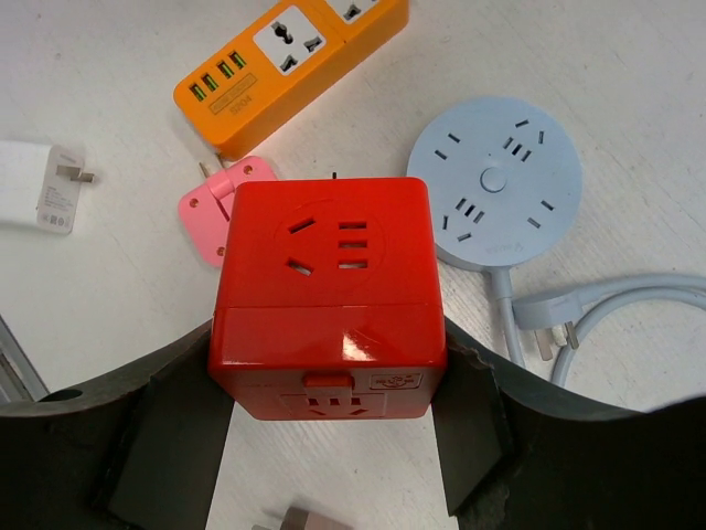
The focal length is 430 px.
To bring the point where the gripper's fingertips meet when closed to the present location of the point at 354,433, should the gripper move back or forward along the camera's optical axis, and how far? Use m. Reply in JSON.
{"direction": "forward", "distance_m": 0.118}

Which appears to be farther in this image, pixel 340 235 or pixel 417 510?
pixel 417 510

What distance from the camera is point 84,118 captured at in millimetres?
298

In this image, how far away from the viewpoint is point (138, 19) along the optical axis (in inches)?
11.90

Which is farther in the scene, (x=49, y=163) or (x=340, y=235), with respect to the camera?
(x=49, y=163)

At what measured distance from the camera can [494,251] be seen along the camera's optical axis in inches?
9.55

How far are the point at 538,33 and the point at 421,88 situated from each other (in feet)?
0.280

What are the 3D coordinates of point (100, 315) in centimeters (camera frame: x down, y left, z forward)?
(2.9, 16.8, 28.5)

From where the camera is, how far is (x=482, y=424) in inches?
3.28

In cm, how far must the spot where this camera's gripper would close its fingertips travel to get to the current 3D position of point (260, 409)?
3.8

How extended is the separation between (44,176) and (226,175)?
0.111 meters

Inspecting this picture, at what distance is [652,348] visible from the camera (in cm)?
26.0

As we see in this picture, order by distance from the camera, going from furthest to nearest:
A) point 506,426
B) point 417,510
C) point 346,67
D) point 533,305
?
point 346,67 > point 417,510 > point 533,305 > point 506,426

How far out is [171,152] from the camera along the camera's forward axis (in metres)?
0.292

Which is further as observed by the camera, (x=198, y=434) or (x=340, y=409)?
(x=340, y=409)

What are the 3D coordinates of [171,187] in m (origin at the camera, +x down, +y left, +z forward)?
(-0.057, 0.122, 0.289)

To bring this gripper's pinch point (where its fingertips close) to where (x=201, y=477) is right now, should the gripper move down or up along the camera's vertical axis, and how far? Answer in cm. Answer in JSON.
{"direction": "down", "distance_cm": 3.4}

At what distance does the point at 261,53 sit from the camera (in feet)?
0.859

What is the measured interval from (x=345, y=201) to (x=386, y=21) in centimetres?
19.9

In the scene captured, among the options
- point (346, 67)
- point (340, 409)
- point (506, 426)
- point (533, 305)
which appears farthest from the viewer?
point (346, 67)

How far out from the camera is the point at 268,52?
26.1cm

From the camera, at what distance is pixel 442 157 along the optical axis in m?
0.250

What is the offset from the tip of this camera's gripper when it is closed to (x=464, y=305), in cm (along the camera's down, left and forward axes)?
(0.4, -7.6, 12.0)

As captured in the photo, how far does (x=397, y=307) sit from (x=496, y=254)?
0.152 meters

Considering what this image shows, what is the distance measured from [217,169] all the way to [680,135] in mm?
298

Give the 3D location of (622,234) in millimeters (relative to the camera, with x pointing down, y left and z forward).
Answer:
(-23, -168, 267)

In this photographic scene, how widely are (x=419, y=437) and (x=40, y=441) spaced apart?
0.241m
